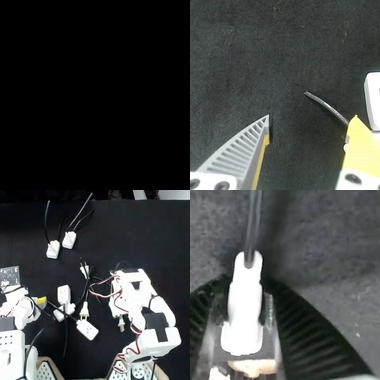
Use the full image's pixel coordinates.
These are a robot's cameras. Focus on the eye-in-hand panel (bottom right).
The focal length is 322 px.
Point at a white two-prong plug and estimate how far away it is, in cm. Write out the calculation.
Location: (242, 304)
Edge pixels: (228, 303), (261, 303)
Size in pixels = 261 - 228 = 33 px
Real size ~ 1.2 cm
Depth = focal length * real size / size in pixels = 322 * 1.2 / 33 = 11.7 cm
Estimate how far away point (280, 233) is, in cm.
9.9
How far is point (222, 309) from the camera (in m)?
0.116
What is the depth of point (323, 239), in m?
0.100
